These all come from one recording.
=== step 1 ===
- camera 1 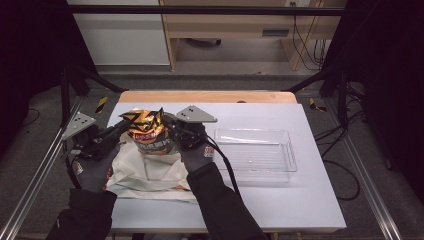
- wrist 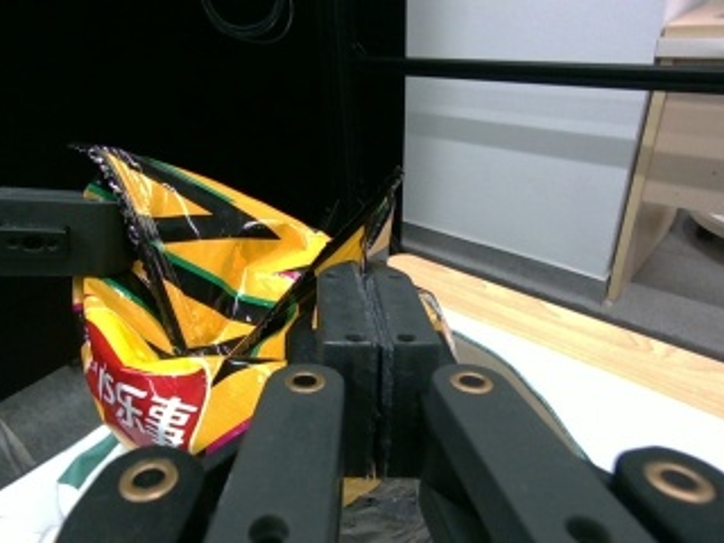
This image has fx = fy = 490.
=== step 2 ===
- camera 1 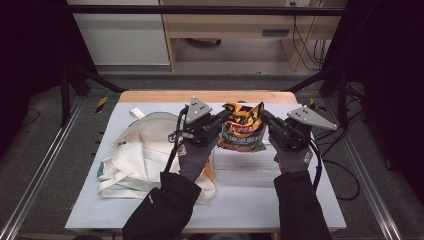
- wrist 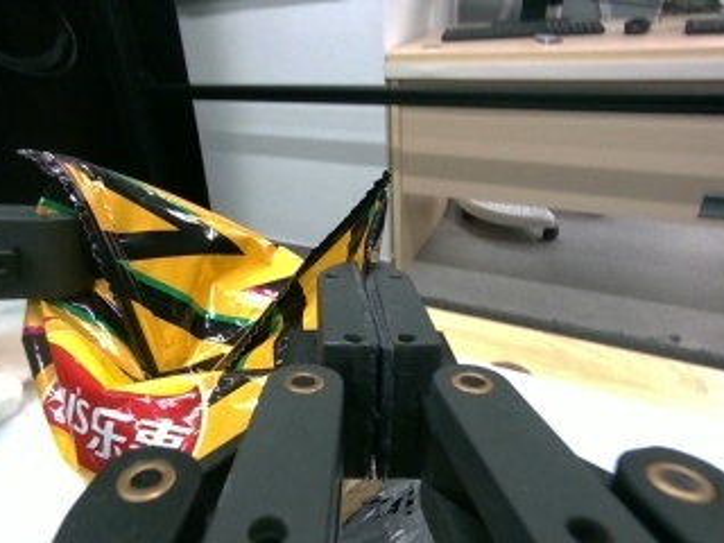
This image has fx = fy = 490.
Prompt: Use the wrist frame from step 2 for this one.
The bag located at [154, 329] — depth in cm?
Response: 14.8 centimeters

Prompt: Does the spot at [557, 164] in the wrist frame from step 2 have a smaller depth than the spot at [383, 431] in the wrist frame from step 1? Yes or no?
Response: no

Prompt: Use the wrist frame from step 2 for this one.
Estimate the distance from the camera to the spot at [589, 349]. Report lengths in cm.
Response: 50.5 centimeters

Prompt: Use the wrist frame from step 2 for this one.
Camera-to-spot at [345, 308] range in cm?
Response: 9.0 centimeters

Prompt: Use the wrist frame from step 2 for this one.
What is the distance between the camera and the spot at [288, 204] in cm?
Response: 176.1 centimeters

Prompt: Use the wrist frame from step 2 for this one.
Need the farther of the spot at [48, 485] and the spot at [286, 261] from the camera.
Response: the spot at [48, 485]

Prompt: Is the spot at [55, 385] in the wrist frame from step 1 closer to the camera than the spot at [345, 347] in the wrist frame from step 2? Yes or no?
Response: no

